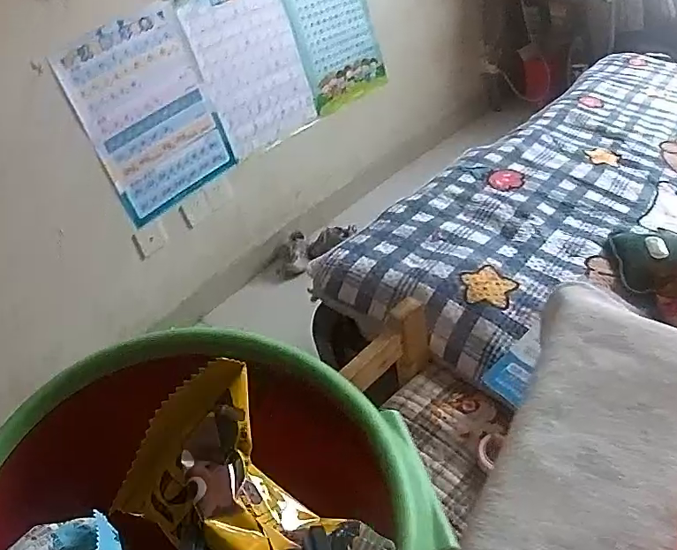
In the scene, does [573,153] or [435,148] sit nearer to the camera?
[573,153]

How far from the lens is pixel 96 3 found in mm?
1198

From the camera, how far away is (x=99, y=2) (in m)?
1.20

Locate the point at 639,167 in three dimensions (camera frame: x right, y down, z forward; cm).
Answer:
(68.9, -28.5, 109.6)

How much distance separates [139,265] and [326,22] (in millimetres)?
1058

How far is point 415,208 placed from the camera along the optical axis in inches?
40.72

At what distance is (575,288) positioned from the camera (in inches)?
12.85

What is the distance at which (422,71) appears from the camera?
2210mm

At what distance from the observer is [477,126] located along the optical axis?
2.48m

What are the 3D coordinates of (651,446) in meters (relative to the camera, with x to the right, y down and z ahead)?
(0.157, 0.071, 0.225)

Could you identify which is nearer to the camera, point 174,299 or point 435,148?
point 174,299

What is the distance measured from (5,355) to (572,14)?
2747mm

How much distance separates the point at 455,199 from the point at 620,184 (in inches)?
14.97

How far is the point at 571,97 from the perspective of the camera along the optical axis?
143.9 cm

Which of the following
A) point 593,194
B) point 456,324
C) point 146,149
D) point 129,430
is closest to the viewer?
point 129,430

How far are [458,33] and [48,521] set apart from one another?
2.55 m

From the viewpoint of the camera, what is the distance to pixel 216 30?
148.3 centimetres

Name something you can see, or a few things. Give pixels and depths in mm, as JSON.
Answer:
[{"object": "yellow snack wrapper", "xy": [214, 453], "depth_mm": 120}, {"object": "white blanket", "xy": [643, 436], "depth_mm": 230}]
